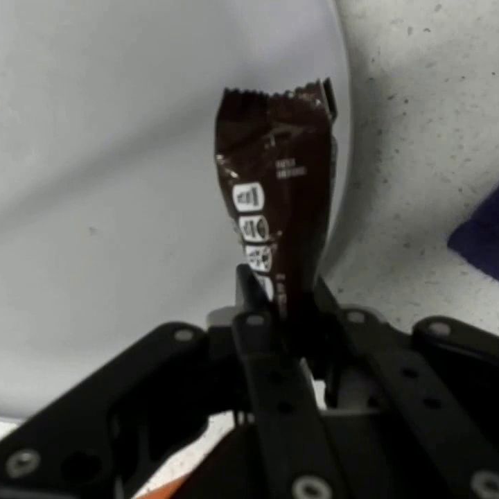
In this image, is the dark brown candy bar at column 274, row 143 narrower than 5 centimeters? yes
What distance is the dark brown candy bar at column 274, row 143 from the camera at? 11.8 centimeters
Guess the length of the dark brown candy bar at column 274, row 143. 5.6 centimeters
